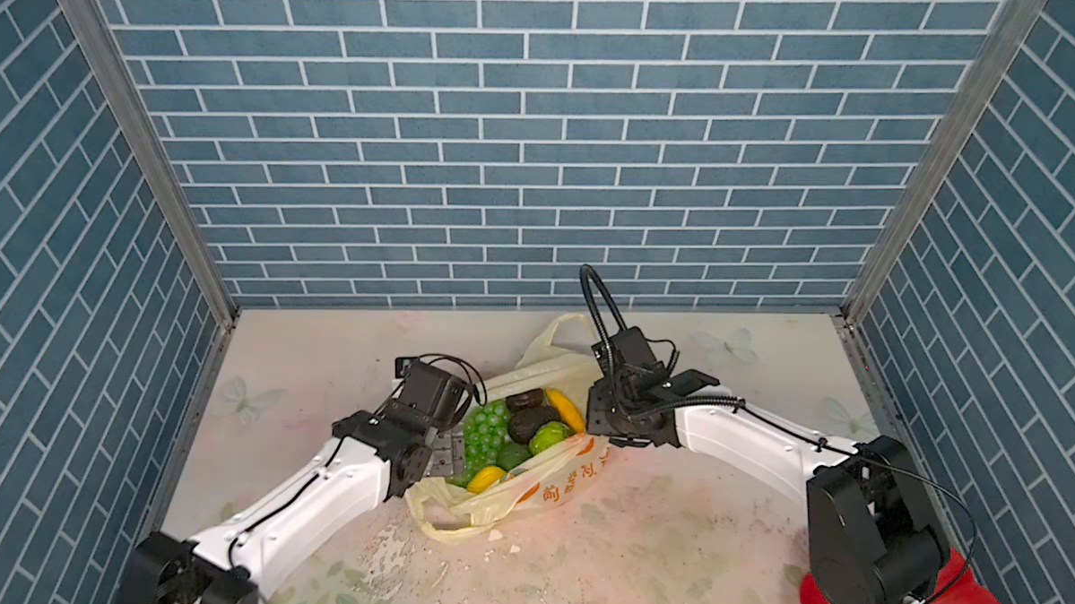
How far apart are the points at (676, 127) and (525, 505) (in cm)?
59.8
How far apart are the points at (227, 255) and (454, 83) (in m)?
0.533
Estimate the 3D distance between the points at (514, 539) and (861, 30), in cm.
83.9
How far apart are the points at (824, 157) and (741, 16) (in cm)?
28.2
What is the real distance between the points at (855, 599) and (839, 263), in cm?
83.5
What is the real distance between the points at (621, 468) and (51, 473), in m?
0.758
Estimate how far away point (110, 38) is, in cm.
88.0
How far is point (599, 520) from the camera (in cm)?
96.8
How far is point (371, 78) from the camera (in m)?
0.929
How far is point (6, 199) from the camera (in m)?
0.731
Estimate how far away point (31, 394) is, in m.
0.764
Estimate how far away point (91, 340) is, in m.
0.876
